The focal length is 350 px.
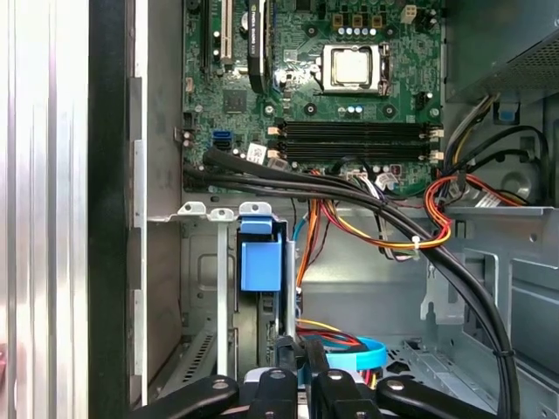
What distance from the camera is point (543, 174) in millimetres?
328

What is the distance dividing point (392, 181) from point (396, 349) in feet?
0.533

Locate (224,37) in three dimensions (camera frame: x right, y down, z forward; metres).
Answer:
(-0.051, -0.160, 0.312)

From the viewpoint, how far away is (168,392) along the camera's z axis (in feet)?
0.718

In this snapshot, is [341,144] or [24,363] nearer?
[341,144]

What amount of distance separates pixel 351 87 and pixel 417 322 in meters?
0.240

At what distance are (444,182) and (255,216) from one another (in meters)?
0.194

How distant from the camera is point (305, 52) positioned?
1.063ft

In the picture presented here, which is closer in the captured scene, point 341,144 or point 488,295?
point 488,295

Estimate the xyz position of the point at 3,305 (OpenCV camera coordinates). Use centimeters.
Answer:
(-27.4, 9.2, 33.9)

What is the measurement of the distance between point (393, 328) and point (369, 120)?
207mm

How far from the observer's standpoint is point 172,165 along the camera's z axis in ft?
0.972

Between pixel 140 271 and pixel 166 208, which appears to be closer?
pixel 140 271

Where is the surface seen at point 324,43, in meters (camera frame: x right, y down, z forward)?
(0.042, -0.161, 0.324)

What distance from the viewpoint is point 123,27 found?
0.549 ft

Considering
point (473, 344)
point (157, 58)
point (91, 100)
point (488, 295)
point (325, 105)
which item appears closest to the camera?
point (91, 100)

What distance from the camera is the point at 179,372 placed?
0.807ft

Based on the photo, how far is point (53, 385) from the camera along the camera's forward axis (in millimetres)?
343

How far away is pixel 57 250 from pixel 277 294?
265 millimetres

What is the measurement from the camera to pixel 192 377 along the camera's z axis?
23.8cm

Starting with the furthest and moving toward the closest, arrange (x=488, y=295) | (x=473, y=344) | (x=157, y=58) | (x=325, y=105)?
(x=325, y=105) → (x=473, y=344) → (x=157, y=58) → (x=488, y=295)

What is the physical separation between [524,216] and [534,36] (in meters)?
0.116

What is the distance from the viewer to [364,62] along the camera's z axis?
0.320 meters
